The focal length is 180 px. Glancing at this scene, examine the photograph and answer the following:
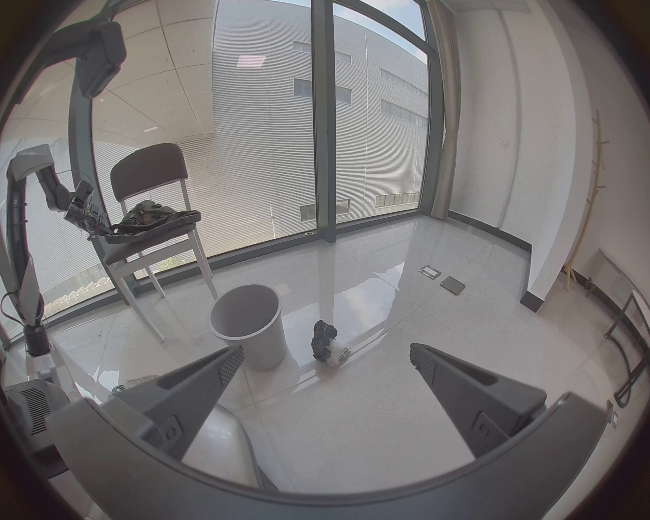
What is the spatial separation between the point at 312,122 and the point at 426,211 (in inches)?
69.41

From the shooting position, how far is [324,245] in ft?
4.334

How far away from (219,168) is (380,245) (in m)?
1.228

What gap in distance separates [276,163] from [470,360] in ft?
4.850

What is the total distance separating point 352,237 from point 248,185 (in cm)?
88.7

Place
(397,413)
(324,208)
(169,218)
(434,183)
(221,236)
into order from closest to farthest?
(397,413)
(169,218)
(221,236)
(324,208)
(434,183)

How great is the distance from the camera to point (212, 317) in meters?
0.453

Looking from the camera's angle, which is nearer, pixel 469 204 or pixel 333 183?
pixel 333 183

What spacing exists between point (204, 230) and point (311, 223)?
784 millimetres

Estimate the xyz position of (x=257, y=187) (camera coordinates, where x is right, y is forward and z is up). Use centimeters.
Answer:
(-44.1, 105.9, 47.9)

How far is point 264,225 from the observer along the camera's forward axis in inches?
47.12

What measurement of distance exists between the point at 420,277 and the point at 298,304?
0.727m

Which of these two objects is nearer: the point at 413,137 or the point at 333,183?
the point at 333,183

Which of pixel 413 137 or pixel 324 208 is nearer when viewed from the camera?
pixel 324 208

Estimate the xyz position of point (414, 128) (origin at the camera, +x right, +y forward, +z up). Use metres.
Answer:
(0.982, 1.497, 1.433)

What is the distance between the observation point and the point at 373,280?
3.142 feet

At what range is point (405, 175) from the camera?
171.5 centimetres

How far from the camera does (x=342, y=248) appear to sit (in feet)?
4.165

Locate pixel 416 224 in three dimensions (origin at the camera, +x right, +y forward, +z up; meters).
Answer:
(0.988, 1.727, 0.379)

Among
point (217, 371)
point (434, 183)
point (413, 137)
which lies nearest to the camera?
point (217, 371)

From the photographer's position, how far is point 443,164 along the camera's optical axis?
1.631 metres

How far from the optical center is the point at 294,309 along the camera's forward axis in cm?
78.2

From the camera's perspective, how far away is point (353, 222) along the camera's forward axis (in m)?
1.549
